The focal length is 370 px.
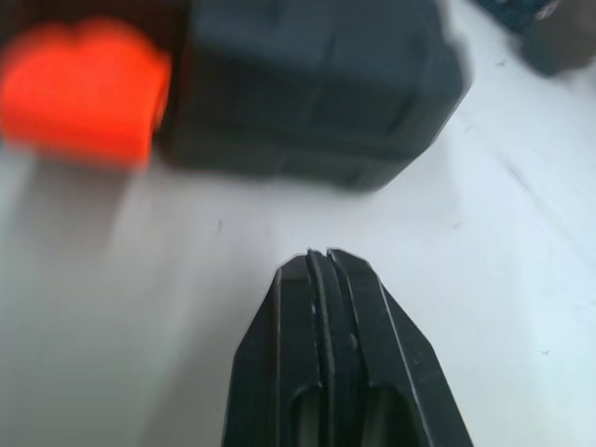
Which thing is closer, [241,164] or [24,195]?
[24,195]

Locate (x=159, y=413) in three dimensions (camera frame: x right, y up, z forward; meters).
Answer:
(-0.036, -0.048, 0.092)

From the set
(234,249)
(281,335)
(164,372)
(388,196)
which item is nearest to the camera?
(281,335)

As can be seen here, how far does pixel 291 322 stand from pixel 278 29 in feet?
0.26

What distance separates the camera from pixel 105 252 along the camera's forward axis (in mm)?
107

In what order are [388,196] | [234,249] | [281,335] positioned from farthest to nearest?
1. [388,196]
2. [234,249]
3. [281,335]

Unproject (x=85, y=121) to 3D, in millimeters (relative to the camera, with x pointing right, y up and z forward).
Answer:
(-46, 22, 78)

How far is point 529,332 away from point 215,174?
0.470ft

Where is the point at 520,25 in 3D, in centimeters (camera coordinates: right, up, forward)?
(20.3, 18.3, 33.2)

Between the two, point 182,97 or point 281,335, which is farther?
point 182,97

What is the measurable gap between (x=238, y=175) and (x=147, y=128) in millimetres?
53

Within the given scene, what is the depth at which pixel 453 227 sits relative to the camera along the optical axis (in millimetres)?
170

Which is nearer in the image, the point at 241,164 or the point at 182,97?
the point at 182,97

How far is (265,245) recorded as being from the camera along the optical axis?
125mm

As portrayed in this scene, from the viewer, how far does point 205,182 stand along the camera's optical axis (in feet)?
0.42

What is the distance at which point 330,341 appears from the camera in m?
0.06

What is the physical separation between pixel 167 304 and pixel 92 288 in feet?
0.07

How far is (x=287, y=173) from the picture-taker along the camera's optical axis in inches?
5.52

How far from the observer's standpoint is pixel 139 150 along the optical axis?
0.08 metres

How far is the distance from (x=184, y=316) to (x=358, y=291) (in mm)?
58

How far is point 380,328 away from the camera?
64 millimetres

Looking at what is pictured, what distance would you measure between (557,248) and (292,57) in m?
0.18

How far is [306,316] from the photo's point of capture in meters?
0.07
